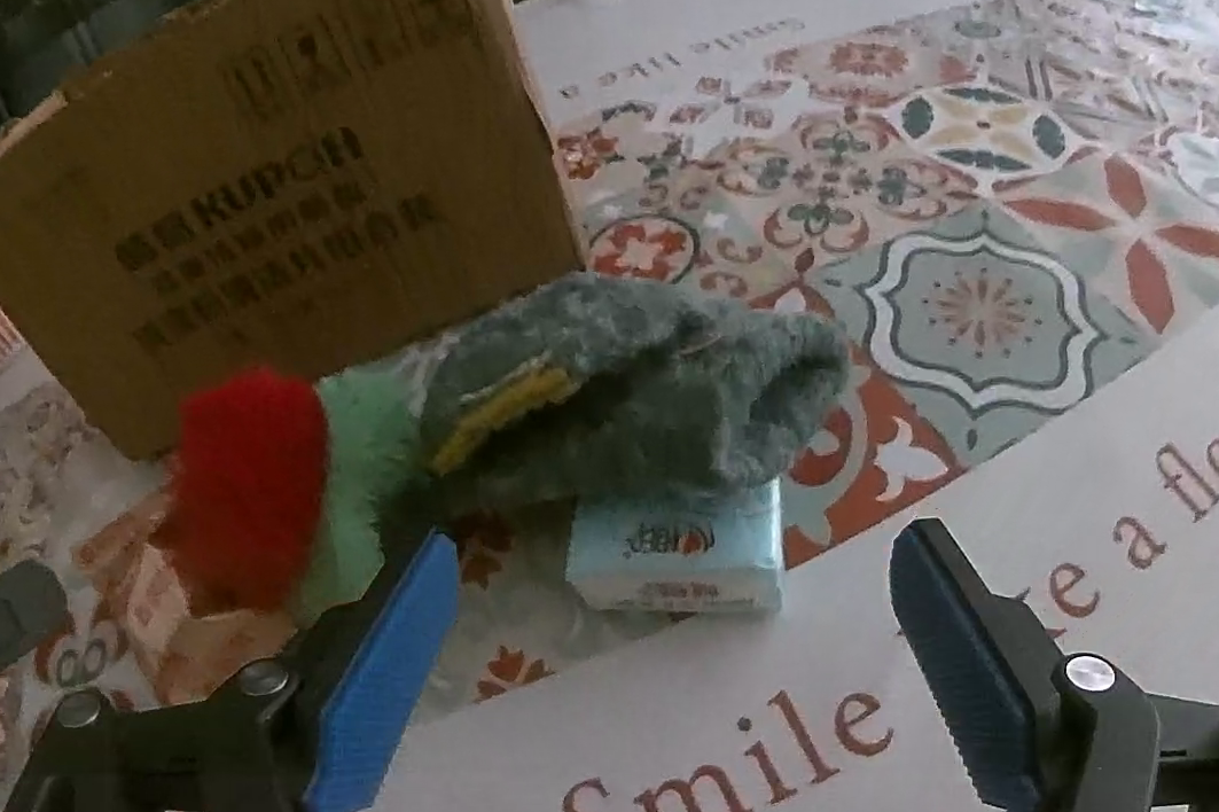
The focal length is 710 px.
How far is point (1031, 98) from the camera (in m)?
0.330
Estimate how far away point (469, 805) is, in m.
0.148
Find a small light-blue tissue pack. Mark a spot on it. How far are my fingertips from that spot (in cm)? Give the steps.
Where the fingertips would meet: pixel (677, 538), depth ≈ 12.9 cm
Small light-blue tissue pack: pixel (679, 553), depth ≈ 16.1 cm
Forward = object depth − fingertip depth = 16.1 − 12.9 = 3.2 cm
Right of the fingertips ≈ 0.1 cm
Down from the fingertips ≈ 1.3 cm
Straight-line distance = √(forward² + right² + down²) = √(3.2² + 0.1² + 1.3²) = 3.5 cm
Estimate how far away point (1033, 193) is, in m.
0.273
